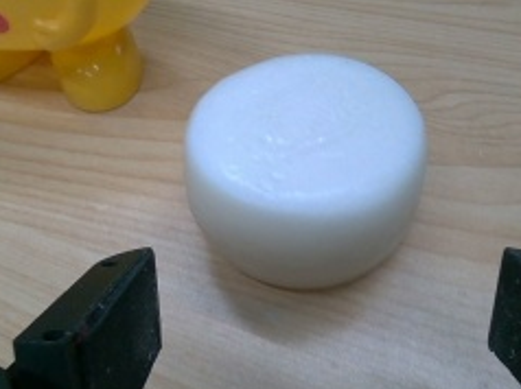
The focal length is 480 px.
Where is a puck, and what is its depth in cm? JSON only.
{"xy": [307, 167], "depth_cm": 11.2}
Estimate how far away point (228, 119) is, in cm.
12.1
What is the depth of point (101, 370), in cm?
6.8
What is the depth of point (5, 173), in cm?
16.4
